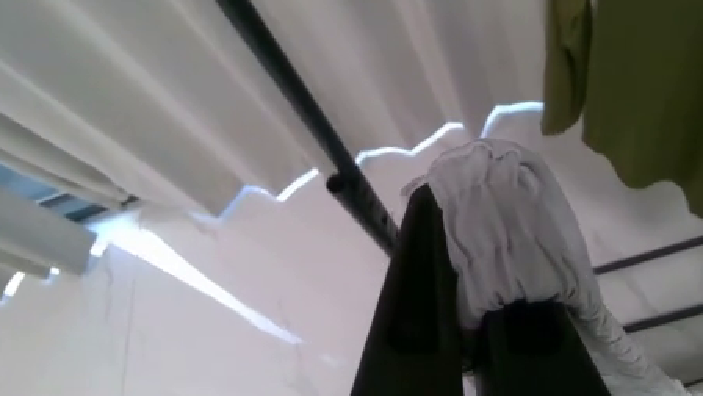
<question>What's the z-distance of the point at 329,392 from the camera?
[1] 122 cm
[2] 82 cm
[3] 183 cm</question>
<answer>1</answer>
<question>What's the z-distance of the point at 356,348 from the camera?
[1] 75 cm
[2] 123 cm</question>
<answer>2</answer>
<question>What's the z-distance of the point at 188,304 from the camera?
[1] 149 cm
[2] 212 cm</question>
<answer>1</answer>
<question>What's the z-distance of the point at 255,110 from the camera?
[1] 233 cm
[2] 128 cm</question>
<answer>2</answer>
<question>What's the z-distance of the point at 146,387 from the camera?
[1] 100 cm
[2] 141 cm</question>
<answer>2</answer>
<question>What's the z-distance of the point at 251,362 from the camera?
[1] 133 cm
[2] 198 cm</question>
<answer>1</answer>
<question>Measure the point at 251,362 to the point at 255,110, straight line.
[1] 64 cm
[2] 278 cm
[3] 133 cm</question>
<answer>1</answer>
